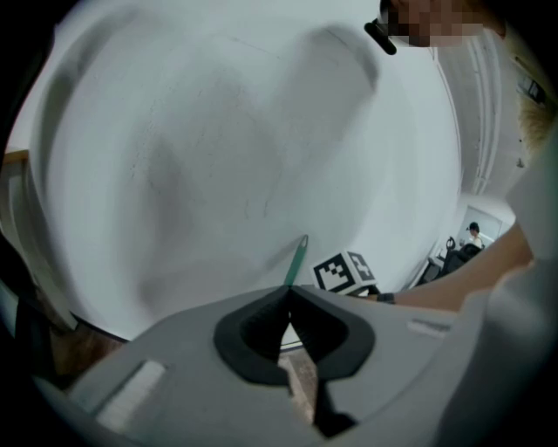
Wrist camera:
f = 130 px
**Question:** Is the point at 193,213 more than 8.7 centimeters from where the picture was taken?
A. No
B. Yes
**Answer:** B

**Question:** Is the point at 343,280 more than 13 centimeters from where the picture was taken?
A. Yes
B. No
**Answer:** A

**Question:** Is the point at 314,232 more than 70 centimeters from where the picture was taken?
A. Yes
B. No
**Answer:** B

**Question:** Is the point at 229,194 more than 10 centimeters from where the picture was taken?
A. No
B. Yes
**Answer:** B

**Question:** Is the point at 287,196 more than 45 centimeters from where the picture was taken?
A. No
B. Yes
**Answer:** A

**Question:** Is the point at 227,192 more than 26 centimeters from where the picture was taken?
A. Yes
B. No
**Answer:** B

